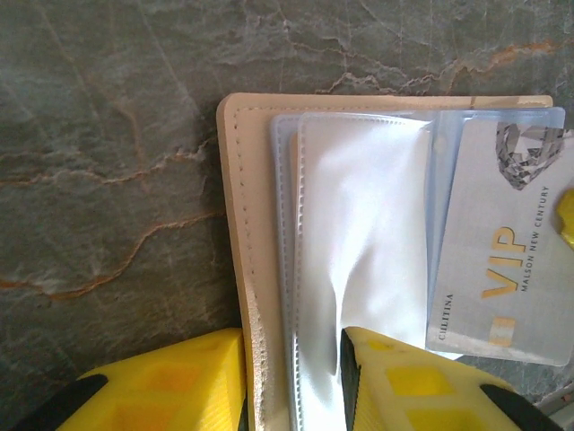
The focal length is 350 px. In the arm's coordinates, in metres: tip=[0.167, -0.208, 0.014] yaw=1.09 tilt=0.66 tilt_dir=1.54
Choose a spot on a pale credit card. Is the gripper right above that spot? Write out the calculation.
Pale credit card: at (503, 303)
Spot straight below the gripper: (286, 346)
Offset right in the image ≈ 0.082 m
Offset up in the image ≈ -0.004 m
Image right, in the arm's axes = (cos(yaw), sin(yaw)) = (cos(1.09), sin(1.09)) = (0.462, 0.887)
Image up, in the arm's axes = (-sin(yaw), cos(yaw)) = (-0.887, 0.462)
Move = offset right × image right + offset up × image up = 0.082 × (0.462, 0.887) + (-0.004) × (-0.887, 0.462) = (0.041, 0.071) m
New position = tip + move = (0.167, -0.208) + (0.041, 0.071) = (0.208, -0.137) m
Length of the move = √(0.041² + 0.071²) = 0.082 m
Lined up (within 0.02 m)? 0.082 ≥ 0.02, so no
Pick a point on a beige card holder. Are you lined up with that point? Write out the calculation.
Beige card holder: at (246, 114)
Spot straight below the gripper: (286, 346)
Offset right in the image ≈ -0.006 m
Offset up in the image ≈ 0.060 m
Image right, in the arm's axes = (cos(yaw), sin(yaw)) = (cos(1.09), sin(1.09)) = (0.462, 0.887)
Image up, in the arm's axes = (-sin(yaw), cos(yaw)) = (-0.887, 0.462)
Move = offset right × image right + offset up × image up = -0.006 × (0.462, 0.887) + 0.060 × (-0.887, 0.462) = (-0.056, 0.022) m
New position = tip + move = (0.167, -0.208) + (-0.056, 0.022) = (0.111, -0.186) m
Length of the move = √((-0.056)² + 0.022²) = 0.060 m
Lined up (within 0.02 m)? 0.060 ≥ 0.02, so no
